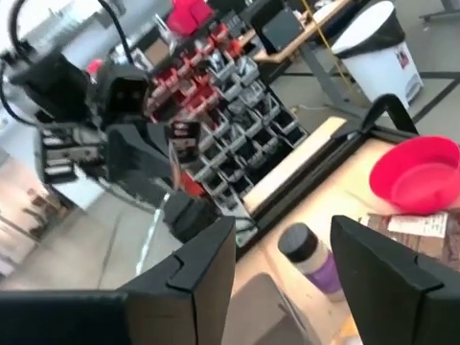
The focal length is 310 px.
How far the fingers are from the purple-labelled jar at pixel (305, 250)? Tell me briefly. Distance is 25.7 cm.
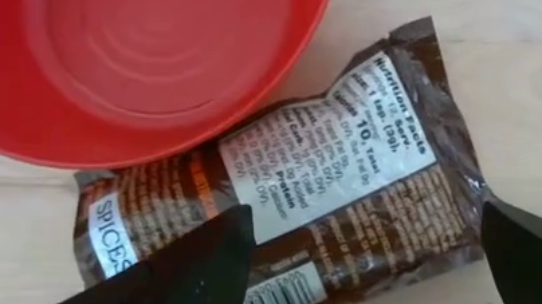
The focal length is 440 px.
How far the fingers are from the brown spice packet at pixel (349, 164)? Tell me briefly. Distance is 1.8 cm.
